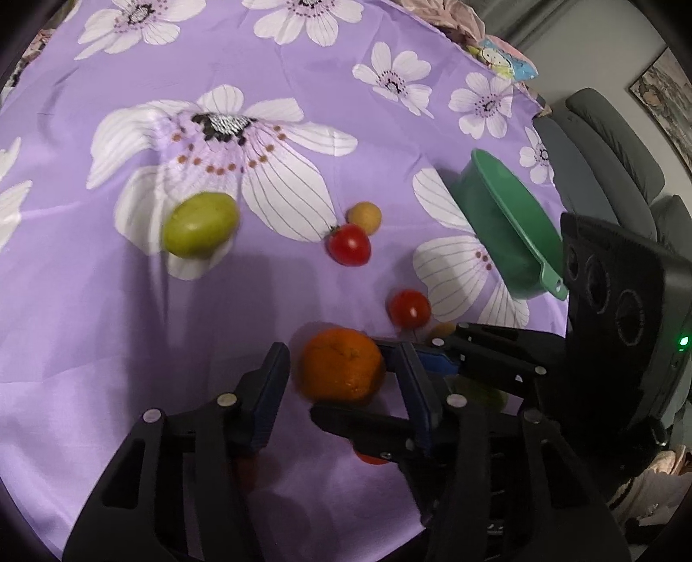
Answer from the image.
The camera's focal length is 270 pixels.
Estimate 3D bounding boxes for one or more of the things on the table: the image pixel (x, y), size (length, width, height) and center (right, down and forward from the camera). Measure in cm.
- red cherry tomato: [349, 244]; [2.8, 2.1, 2.1]; [0.1, -2.3, 18.0] cm

